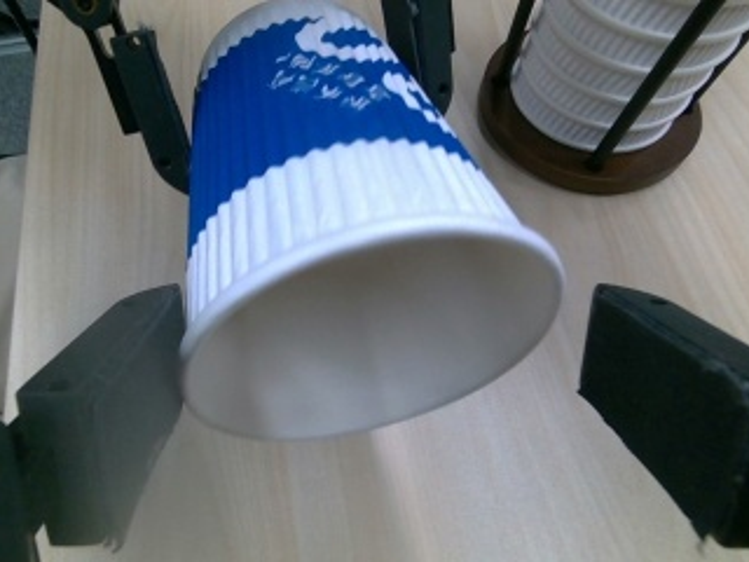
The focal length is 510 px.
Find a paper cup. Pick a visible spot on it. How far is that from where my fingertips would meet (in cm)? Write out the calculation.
Where the fingertips would meet: at (378, 310), depth ≈ 11.2 cm
Paper cup: at (382, 340), depth ≈ 13.2 cm
Forward = object depth - fingertip depth = 13.2 - 11.2 = 2.0 cm
Right of the fingertips ≈ 0.3 cm
Down from the fingertips ≈ 0.9 cm
Distance = √(forward² + right² + down²) = √(2.0² + 0.3² + 0.9²) = 2.2 cm
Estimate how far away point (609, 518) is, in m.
0.184
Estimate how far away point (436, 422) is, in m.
0.198
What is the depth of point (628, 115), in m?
0.203
